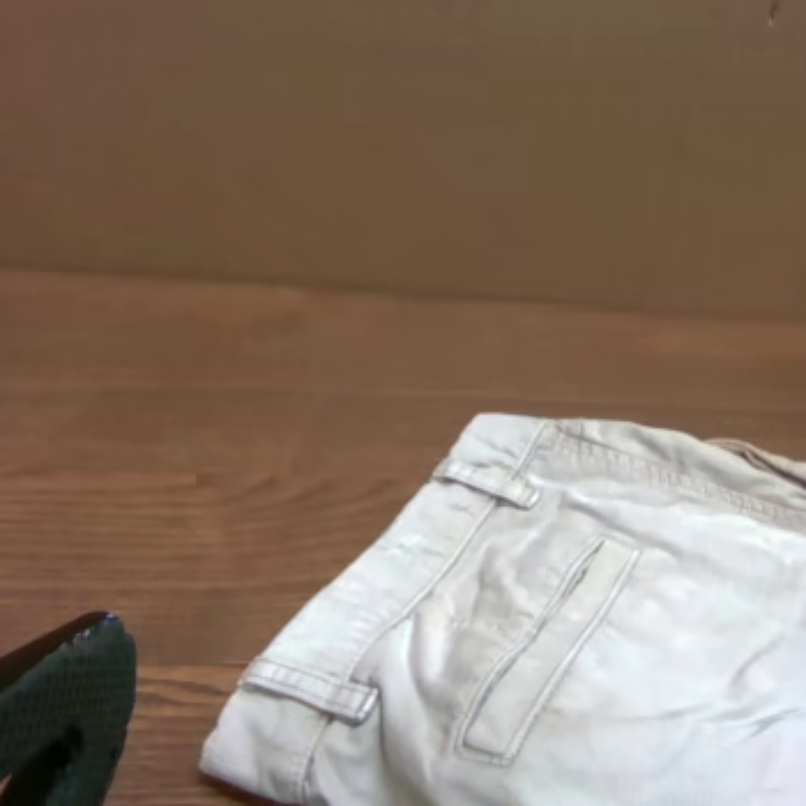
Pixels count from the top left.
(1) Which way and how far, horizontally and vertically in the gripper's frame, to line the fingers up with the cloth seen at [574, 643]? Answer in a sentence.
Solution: In the tool frame, pointing the fingers straight at the cloth seen at [574, 643] calls for a shift of 3.2 centimetres right and 14.3 centimetres down.
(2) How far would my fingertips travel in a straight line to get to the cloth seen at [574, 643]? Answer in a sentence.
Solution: The distance from the fingertips to the cloth seen at [574, 643] is 20.8 centimetres.
